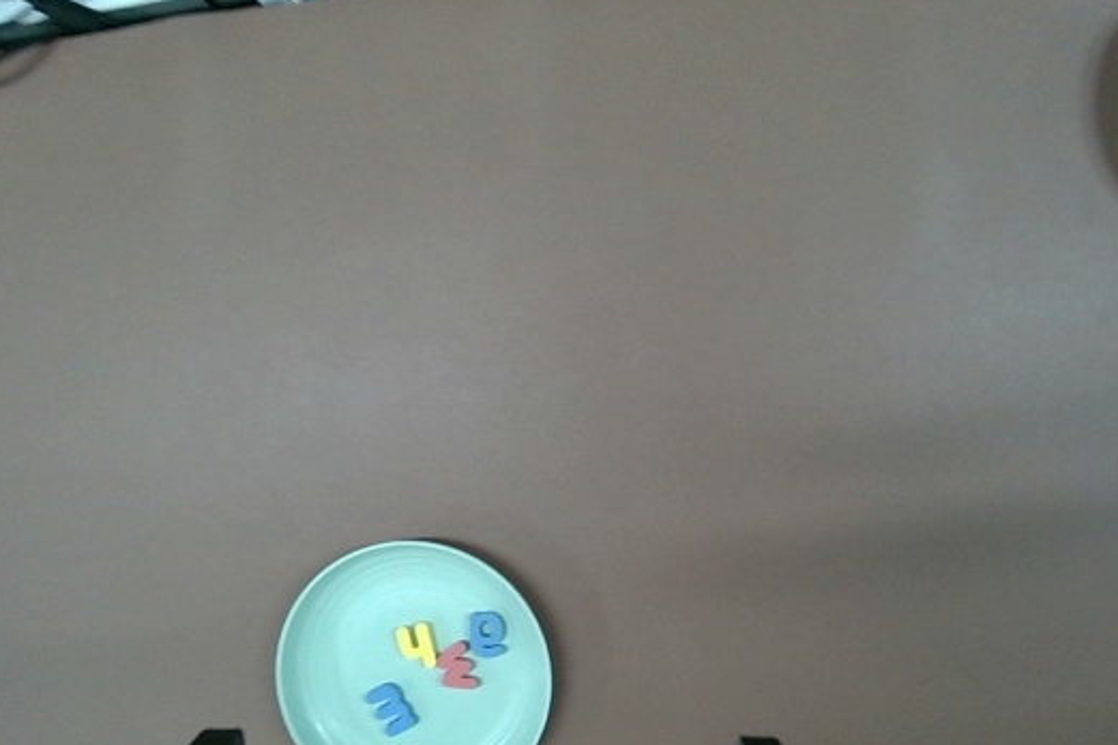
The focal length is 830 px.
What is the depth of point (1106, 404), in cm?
56.7
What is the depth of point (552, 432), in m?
0.599
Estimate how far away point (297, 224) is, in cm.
60.3
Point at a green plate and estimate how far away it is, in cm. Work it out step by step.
Position in the image: (475, 735)
Endpoints: (277, 677), (550, 677)
Size in pixels = 550 - 277 = 273 px
Physical size ≈ 19.8 cm
Depth = focal length · physical size / size in pixels = 830 · 19.8 / 273 = 60.2 cm
